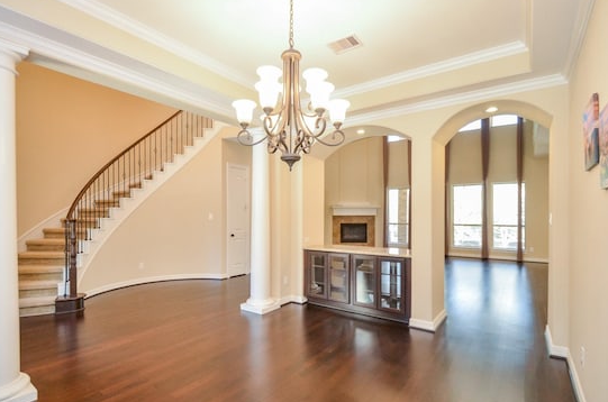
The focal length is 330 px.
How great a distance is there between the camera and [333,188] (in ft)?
38.0

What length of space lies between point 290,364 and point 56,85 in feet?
20.9

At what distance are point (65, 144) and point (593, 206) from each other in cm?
748

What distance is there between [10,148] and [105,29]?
1.20 meters

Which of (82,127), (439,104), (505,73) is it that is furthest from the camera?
(82,127)

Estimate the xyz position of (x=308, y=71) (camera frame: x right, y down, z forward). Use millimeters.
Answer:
(26, -972, 2526)

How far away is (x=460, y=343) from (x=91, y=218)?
20.2ft

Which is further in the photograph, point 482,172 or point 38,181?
point 482,172

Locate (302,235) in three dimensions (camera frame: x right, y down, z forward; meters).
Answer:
(-0.03, 0.55, 5.32)

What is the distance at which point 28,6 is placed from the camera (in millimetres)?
2215

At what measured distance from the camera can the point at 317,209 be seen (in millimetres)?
5659

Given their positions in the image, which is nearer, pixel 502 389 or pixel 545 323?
pixel 502 389

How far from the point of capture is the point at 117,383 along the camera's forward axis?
264 centimetres

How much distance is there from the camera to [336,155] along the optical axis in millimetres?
11657

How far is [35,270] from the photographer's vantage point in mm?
4631

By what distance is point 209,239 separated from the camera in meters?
6.96

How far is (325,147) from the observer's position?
17.7 feet

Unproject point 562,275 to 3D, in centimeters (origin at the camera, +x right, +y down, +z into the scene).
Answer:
(254, 74, 347)

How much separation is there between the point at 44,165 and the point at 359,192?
8698 mm

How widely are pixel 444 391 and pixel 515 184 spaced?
896 cm

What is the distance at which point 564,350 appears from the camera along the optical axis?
11.2 feet

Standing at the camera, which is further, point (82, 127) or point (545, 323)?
point (82, 127)

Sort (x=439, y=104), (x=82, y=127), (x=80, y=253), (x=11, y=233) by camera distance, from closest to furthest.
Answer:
(x=11, y=233), (x=439, y=104), (x=80, y=253), (x=82, y=127)
